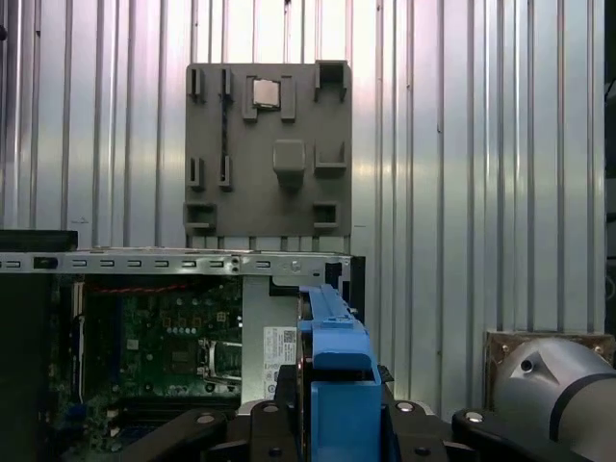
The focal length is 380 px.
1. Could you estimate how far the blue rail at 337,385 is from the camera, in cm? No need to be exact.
I'd estimate 12 cm.
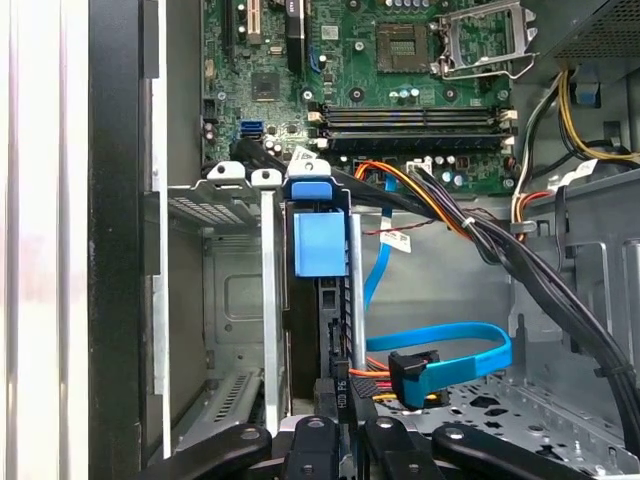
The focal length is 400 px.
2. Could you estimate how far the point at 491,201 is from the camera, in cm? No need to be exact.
I'd estimate 32 cm.
